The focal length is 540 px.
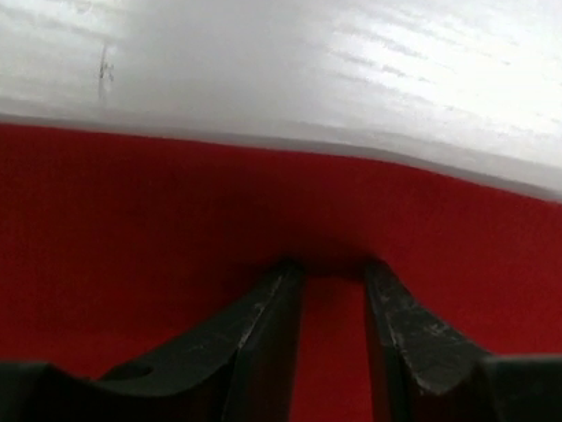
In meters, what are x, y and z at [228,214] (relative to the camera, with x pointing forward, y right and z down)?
(0.135, -0.013, 0.001)

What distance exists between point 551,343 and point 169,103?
0.449ft

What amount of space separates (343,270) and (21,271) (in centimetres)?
7.9

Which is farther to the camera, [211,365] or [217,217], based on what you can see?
[217,217]

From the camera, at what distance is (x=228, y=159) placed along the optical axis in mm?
129

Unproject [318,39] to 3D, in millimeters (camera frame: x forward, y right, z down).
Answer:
(125, 9, -40)

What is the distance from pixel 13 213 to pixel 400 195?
9.2 cm

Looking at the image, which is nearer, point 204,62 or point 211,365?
point 211,365

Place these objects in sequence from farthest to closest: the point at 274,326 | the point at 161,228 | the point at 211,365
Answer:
the point at 161,228 → the point at 274,326 → the point at 211,365

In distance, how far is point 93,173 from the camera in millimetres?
127

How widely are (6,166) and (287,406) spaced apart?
0.087 metres

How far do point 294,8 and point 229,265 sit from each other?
0.212 feet

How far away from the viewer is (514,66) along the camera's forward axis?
0.135 meters

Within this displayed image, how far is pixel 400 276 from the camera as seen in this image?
0.147 metres

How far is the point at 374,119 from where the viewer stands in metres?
0.135

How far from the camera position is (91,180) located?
0.418 feet

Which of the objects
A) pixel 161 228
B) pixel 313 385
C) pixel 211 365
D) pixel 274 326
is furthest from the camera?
pixel 313 385

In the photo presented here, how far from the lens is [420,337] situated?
3.38 inches

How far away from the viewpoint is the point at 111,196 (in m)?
0.130

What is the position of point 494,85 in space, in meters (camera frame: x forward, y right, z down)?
(0.137, 0.057, -0.033)

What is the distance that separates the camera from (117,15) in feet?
0.386

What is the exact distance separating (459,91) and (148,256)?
9.0 centimetres
